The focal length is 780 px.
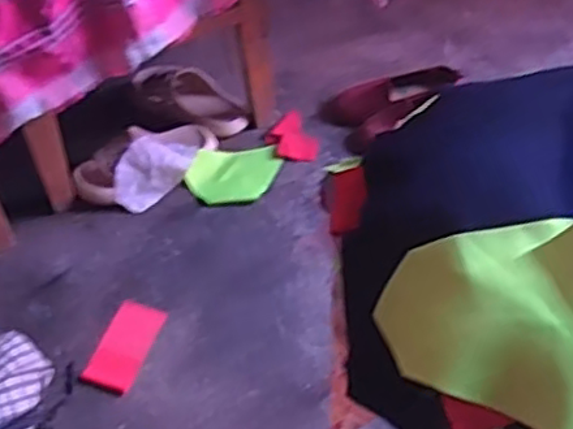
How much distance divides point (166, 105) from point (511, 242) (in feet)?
2.716

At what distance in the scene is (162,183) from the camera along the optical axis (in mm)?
1160

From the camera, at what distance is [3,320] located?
1.034 metres

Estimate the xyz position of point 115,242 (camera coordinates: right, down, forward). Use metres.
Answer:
(-0.242, 0.040, 1.113)

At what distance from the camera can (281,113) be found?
4.203 ft

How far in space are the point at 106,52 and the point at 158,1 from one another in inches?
3.27

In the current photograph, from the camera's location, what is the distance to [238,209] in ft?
3.812

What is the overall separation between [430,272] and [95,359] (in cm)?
59.6

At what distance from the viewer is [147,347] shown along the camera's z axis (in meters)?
1.000

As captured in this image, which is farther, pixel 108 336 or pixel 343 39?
pixel 343 39

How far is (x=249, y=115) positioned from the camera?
4.156 ft

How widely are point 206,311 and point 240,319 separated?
4.6cm

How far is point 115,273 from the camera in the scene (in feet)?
3.543

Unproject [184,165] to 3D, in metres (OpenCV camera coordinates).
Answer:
(-0.154, -0.073, 1.177)

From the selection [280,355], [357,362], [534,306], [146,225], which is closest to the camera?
[534,306]

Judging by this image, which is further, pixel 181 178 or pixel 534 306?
pixel 181 178

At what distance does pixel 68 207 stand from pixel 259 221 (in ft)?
0.915

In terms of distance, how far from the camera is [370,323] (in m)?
0.530

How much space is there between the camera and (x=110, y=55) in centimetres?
89.9

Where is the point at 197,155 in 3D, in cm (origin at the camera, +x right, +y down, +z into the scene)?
(-13.7, -9.1, 120.1)

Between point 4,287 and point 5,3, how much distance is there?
0.430 m

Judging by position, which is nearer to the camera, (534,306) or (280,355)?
(534,306)

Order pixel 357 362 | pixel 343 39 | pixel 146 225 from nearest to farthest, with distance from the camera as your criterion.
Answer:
pixel 357 362, pixel 146 225, pixel 343 39
